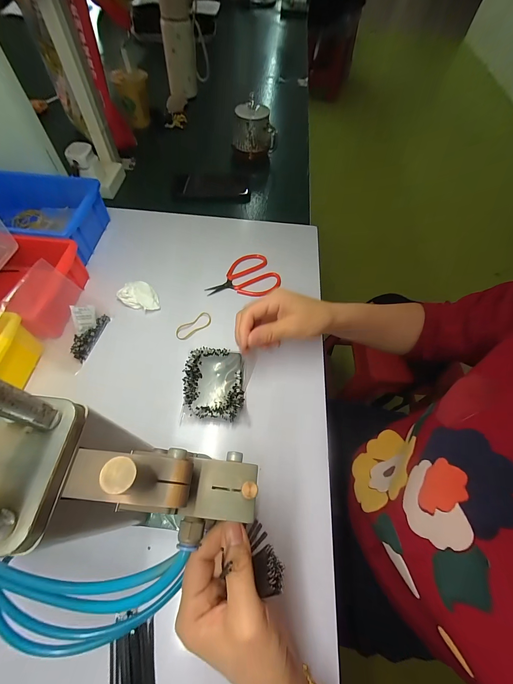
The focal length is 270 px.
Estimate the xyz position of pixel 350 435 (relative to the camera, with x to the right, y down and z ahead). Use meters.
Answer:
(0.201, 0.206, 0.569)

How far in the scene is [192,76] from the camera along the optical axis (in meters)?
0.79

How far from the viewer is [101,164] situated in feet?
1.85

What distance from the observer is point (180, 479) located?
126mm

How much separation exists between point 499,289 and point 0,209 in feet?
2.49

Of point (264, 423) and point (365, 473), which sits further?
point (365, 473)

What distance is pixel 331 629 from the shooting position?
0.22 m

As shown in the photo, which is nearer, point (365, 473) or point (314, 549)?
point (314, 549)

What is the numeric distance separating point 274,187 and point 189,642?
2.667 ft

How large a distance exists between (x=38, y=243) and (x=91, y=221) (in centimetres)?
9.0

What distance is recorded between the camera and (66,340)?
13.36 inches

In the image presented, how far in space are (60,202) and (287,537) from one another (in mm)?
606

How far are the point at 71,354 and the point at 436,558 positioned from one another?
43.4 cm

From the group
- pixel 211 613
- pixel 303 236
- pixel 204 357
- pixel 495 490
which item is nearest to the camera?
pixel 211 613

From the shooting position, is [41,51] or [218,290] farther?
[41,51]

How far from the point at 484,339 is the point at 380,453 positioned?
0.650ft

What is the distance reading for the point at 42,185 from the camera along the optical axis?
44.1cm

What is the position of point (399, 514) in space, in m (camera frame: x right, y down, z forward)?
(0.144, 0.177, 0.263)

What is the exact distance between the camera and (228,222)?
515 mm

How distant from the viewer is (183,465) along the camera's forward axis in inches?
5.10

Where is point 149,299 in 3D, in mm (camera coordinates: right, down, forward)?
(-156, -58, 386)

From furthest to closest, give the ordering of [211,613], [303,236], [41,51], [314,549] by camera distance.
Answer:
[41,51] > [303,236] > [314,549] > [211,613]

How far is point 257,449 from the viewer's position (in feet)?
0.98
